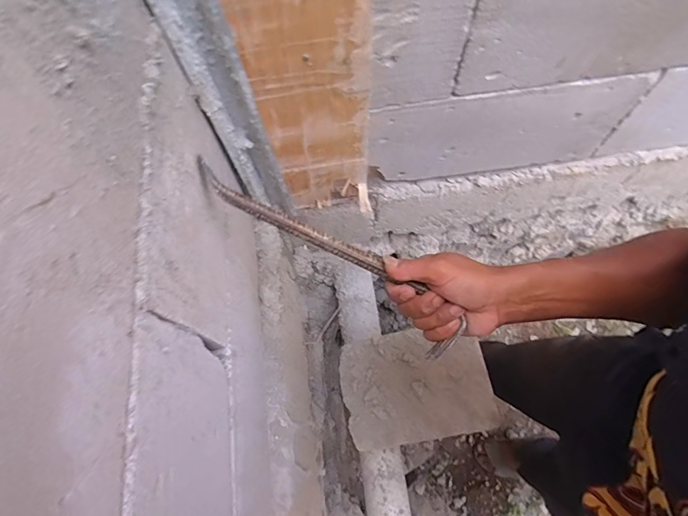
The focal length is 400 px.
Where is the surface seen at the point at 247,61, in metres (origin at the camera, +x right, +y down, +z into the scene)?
(-0.101, -0.206, 0.422)

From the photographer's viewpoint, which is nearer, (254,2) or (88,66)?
(88,66)

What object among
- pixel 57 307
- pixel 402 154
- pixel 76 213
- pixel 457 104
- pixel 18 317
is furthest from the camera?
pixel 402 154

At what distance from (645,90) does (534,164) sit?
0.630ft

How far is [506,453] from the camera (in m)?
1.246

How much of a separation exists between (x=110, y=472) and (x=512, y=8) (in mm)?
522

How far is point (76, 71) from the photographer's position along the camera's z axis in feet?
0.704

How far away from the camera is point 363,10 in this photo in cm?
39.2

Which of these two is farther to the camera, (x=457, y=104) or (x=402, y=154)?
(x=402, y=154)

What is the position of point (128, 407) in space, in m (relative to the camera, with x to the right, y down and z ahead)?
(-0.122, 0.085, 0.228)

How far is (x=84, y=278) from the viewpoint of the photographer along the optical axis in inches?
7.95

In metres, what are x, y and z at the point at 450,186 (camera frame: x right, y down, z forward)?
(0.200, -0.134, 0.757)

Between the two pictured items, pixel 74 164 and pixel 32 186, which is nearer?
pixel 32 186

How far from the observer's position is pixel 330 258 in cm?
96.7

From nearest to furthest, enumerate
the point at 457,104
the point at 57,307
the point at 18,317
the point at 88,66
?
the point at 18,317 < the point at 57,307 < the point at 88,66 < the point at 457,104

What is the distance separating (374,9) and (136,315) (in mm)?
362

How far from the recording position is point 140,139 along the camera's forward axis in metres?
0.282

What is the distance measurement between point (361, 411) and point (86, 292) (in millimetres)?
645

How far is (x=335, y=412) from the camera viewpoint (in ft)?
3.687

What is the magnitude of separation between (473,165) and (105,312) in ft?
2.099

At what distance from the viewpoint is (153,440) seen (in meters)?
0.247

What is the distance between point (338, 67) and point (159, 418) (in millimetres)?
385

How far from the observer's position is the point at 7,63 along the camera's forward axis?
16.7 centimetres
